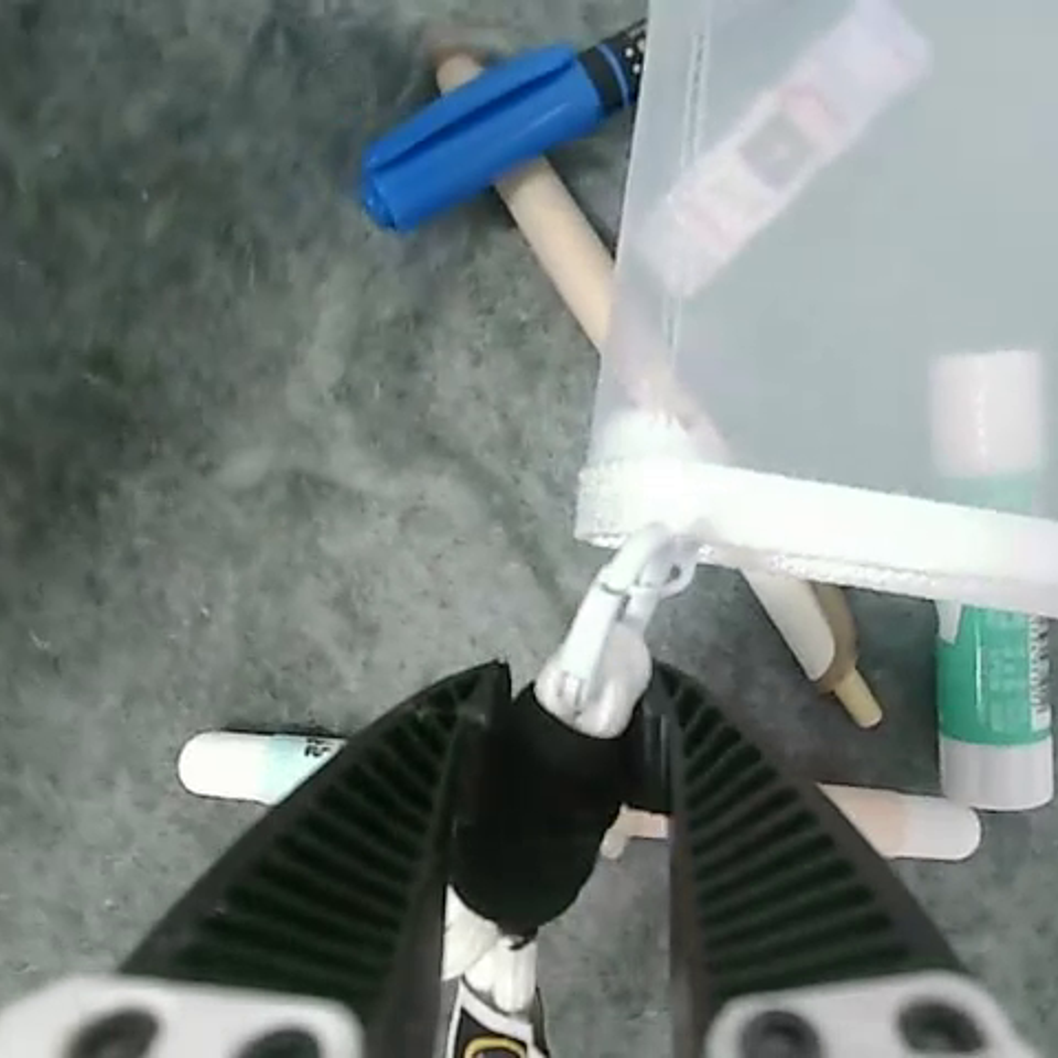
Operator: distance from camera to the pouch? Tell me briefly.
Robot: About 18.4 centimeters from the camera.
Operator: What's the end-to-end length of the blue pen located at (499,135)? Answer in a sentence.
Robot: I'd say 5.7 centimeters.
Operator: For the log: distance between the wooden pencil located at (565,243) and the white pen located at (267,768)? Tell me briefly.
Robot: Around 10.7 centimeters, point to point.
